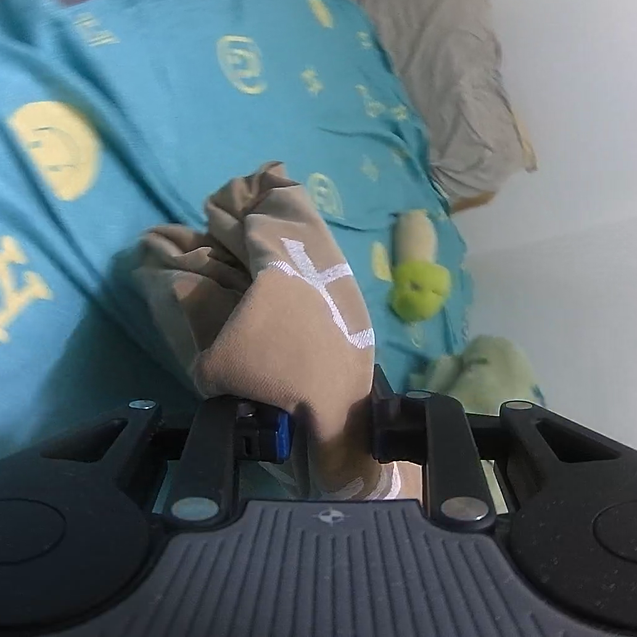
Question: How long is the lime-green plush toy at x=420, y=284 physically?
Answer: 20.2 centimeters

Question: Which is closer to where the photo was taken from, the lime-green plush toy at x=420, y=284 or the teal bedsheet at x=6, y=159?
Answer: The teal bedsheet

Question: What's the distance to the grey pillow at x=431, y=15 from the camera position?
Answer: 102.2 centimeters

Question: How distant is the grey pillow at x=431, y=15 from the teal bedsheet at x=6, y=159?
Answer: 108.8 centimeters

